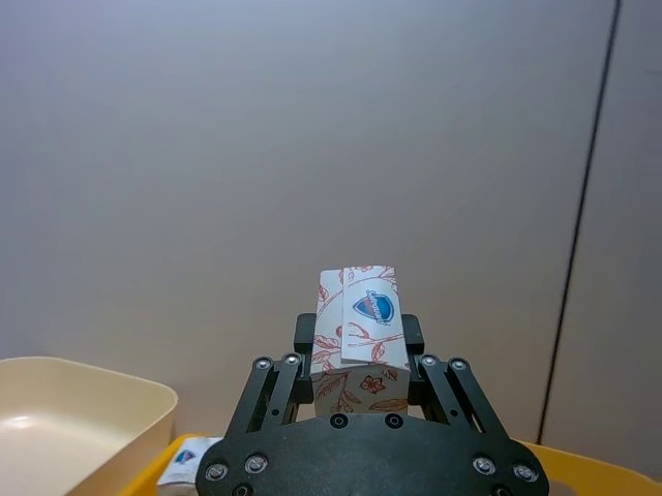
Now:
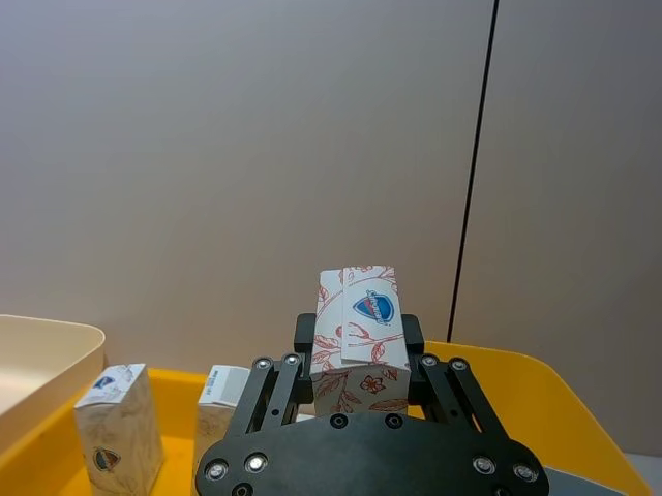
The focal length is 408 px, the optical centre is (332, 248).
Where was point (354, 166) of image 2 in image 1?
[445, 249]
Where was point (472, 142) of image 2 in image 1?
[572, 232]
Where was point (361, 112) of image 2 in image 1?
[456, 196]
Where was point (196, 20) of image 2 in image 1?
[301, 104]
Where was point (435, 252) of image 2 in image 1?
[528, 344]
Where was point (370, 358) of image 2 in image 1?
moved
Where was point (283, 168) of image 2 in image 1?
[373, 246]
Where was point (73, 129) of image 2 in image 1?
[177, 196]
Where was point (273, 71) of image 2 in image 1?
[371, 153]
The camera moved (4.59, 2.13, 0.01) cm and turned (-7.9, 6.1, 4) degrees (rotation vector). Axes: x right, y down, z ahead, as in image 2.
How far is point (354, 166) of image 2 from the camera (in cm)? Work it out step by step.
Same point in image 1: (445, 249)
Lens distortion: small
With the camera's turn undone = (445, 249) rotated by (7.9, -6.1, -4) degrees = (398, 187)
Disparity in x = 398 − 354 = 44 px
Pixels from centre = 398 − 332 = 66 px
Depth = (focal length × move right − pixels from centre × move ahead) ÷ disparity = (408 × 4.59 − 66 × 0.01) ÷ 44 = (1872.72 − 0.66) ÷ 44 = 1872.06 ÷ 44 = 42.5 cm
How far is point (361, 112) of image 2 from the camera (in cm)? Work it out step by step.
Same point in image 1: (456, 196)
Lens distortion: small
With the camera's turn undone = (456, 196) rotated by (7.9, -6.1, -4) degrees = (407, 132)
Disparity in x = 407 − 361 = 46 px
Pixels from centre = 407 − 332 = 75 px
Depth = (focal length × move right − pixels from centre × move ahead) ÷ disparity = (408 × 4.59 − 75 × 0.01) ÷ 46 = (1872.72 − 0.75) ÷ 46 = 1871.97 ÷ 46 = 40.7 cm
